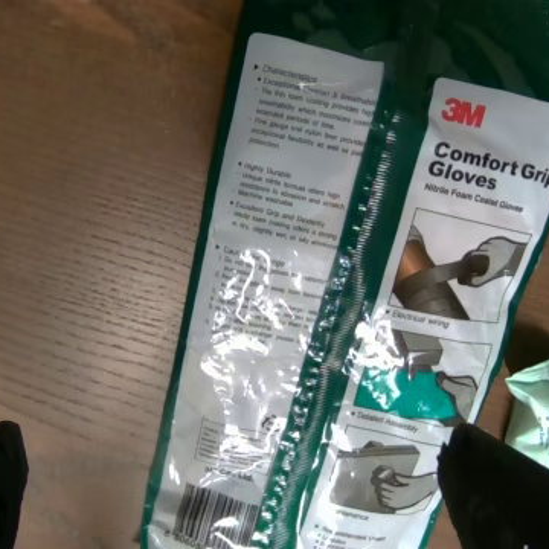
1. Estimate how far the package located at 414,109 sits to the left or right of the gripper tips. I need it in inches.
2.6 in right
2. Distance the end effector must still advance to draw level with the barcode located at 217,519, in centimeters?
Roughly 8.5 cm
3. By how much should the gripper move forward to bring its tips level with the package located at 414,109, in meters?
Roughly 0.115 m
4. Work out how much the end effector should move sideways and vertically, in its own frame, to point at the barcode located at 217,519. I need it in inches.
0.2 in left, 5.1 in down
